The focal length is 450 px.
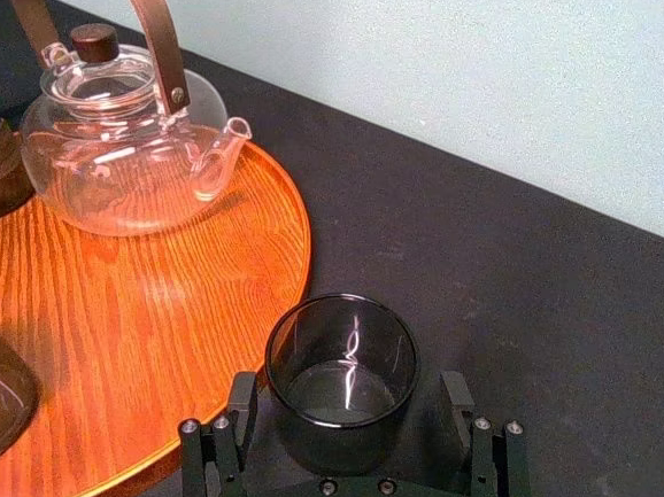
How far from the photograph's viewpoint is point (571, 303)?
0.285m

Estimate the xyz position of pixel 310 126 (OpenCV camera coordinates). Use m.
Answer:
(-0.020, -0.117, 0.435)

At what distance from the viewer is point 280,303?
0.280 m

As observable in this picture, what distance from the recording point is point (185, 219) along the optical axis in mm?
312

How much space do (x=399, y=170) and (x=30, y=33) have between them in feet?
0.927

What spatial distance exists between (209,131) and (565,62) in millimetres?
250

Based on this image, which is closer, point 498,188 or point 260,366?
point 260,366

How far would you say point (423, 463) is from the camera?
8.50 inches

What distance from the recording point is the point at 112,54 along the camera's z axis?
28.0cm

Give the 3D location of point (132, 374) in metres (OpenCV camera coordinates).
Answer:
(-0.109, 0.069, 0.246)

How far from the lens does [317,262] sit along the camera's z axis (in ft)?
1.016

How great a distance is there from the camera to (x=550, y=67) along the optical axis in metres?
0.321

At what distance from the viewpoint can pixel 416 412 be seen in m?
0.234

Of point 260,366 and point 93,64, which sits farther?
point 93,64

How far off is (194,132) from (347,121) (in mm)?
192

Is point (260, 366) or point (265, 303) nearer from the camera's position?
point (260, 366)

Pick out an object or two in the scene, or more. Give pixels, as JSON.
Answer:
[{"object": "glass", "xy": [341, 364]}]

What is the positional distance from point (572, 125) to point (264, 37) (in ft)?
1.024
